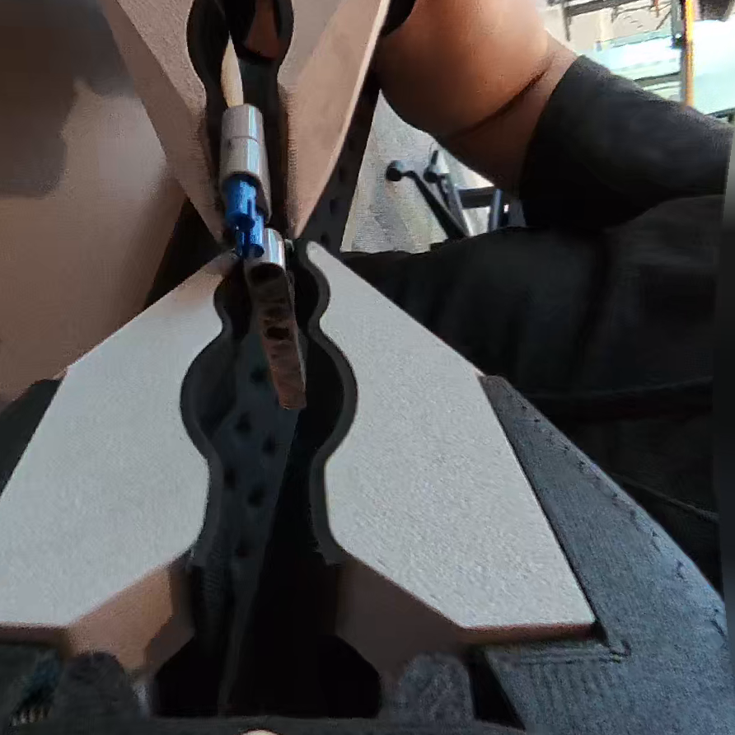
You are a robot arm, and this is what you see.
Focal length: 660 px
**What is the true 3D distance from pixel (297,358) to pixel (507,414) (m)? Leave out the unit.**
0.059

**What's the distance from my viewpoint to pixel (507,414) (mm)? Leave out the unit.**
93

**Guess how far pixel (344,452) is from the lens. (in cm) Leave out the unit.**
8.5

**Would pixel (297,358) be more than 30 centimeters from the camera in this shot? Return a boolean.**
false

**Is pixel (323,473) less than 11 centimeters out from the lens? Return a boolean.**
true

